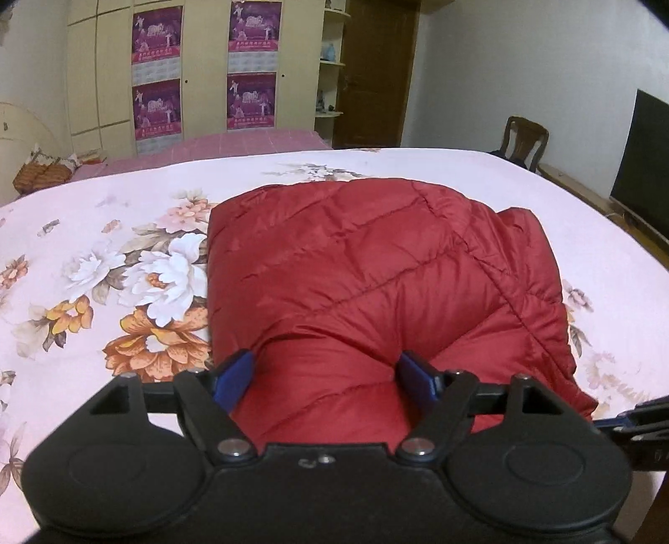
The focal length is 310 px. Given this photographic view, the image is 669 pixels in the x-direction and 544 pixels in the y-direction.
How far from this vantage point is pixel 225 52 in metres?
1.748

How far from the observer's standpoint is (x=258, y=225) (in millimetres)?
193

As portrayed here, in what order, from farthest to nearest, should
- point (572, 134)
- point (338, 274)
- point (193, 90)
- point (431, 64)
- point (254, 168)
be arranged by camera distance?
point (431, 64), point (193, 90), point (572, 134), point (254, 168), point (338, 274)

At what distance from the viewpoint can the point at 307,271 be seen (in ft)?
0.487

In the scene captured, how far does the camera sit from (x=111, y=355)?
19.0 centimetres

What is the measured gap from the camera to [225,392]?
99 millimetres

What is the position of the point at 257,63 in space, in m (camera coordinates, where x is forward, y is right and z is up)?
(1.894, -0.544, 1.683)

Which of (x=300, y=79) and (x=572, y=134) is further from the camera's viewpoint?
(x=300, y=79)

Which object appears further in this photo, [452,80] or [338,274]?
[452,80]

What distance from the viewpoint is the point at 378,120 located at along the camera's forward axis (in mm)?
2961

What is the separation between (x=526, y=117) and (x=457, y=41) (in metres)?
1.117

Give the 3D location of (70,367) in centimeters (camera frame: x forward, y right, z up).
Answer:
(17.1, -19.9, -6.5)

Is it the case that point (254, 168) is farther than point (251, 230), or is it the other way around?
point (254, 168)

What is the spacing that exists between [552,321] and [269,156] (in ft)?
2.061

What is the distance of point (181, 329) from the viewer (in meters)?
0.223

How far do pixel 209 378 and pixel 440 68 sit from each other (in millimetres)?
3422

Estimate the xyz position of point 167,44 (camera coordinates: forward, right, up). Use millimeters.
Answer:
(1523, -1180, 1749)

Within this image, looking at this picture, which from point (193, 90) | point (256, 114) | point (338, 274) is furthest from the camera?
point (256, 114)

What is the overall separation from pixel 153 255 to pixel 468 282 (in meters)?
0.302

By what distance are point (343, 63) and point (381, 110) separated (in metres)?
0.739

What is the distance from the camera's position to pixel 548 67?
1.382 metres

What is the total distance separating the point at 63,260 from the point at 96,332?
6.55 inches

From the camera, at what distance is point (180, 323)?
228mm
